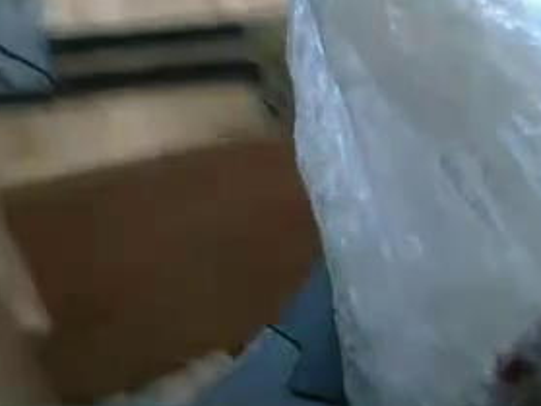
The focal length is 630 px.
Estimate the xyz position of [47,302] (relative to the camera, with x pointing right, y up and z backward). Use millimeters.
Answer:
(-103, -46, -307)

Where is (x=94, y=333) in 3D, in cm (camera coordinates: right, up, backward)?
(-8.7, -6.5, -32.9)

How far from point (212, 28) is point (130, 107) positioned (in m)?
0.118

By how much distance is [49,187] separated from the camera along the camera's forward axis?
268mm

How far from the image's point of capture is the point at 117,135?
52.2 cm

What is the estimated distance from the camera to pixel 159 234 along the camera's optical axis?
0.986 ft

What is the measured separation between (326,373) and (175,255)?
0.253 metres

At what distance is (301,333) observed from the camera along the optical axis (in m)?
0.074

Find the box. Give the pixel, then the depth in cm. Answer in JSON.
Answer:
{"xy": [158, 265], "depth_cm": 31.3}

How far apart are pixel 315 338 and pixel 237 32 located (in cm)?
55.1

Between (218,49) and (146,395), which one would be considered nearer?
(146,395)

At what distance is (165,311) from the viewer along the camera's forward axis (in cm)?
33.5

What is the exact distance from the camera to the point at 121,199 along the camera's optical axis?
281 mm

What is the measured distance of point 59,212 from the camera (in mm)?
277

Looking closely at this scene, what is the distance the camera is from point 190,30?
589mm
